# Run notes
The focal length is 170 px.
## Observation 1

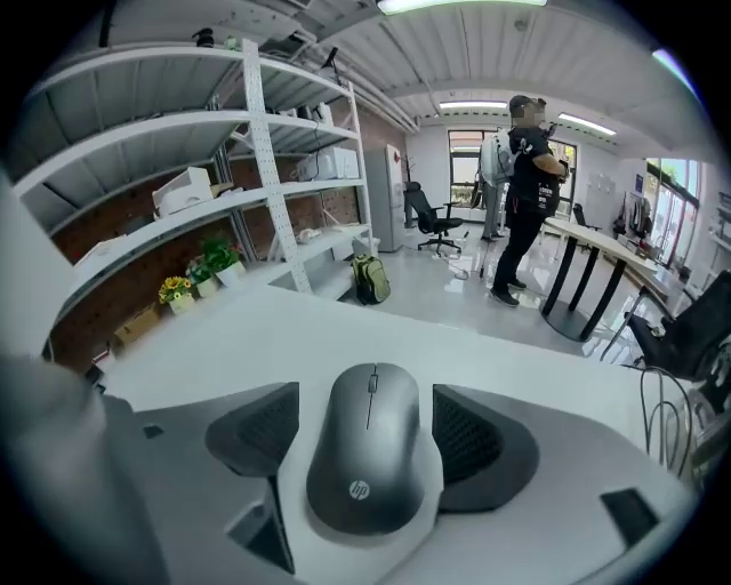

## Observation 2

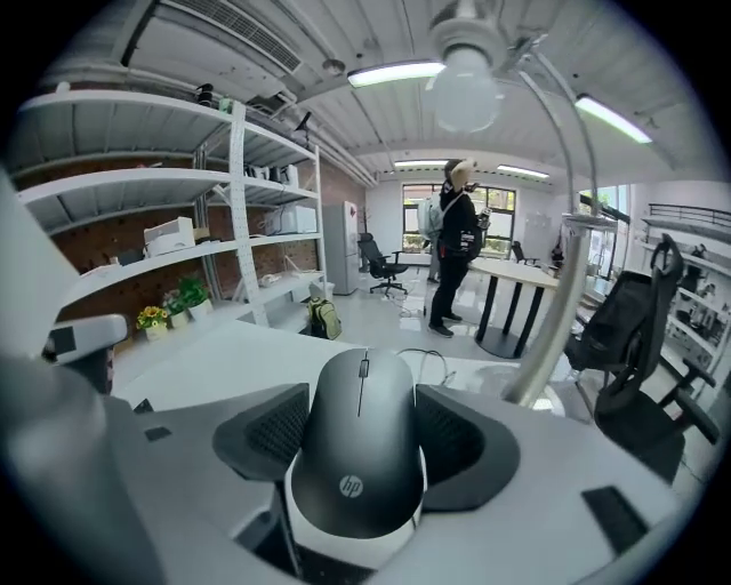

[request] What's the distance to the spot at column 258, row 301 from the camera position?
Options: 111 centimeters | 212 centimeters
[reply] 111 centimeters
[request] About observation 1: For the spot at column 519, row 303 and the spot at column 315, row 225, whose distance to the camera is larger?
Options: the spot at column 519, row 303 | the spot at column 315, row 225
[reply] the spot at column 315, row 225
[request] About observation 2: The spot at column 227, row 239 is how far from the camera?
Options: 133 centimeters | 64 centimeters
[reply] 133 centimeters
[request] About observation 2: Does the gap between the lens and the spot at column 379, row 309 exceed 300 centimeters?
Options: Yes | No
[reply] No
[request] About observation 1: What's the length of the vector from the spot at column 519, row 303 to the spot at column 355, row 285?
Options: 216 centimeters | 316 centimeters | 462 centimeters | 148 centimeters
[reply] 148 centimeters
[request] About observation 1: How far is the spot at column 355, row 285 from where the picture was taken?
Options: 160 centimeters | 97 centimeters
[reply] 160 centimeters
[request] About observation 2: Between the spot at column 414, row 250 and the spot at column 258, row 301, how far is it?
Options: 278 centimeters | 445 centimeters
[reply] 445 centimeters
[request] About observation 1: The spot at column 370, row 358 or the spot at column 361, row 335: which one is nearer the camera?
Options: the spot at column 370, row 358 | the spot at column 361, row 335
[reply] the spot at column 370, row 358
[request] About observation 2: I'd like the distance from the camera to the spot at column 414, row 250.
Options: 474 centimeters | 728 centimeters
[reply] 474 centimeters
